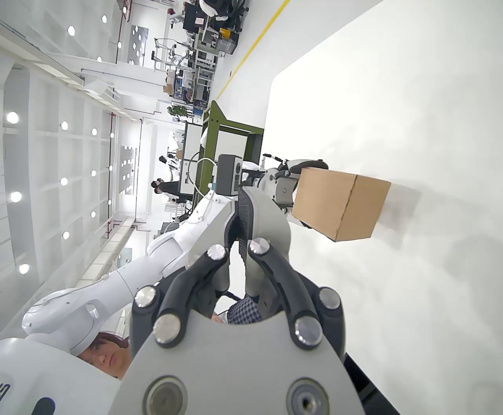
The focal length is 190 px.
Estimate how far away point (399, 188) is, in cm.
24.9
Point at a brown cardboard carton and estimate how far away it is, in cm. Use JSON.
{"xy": [341, 205], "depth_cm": 21.4}
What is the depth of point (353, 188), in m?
0.205
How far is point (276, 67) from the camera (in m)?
1.758
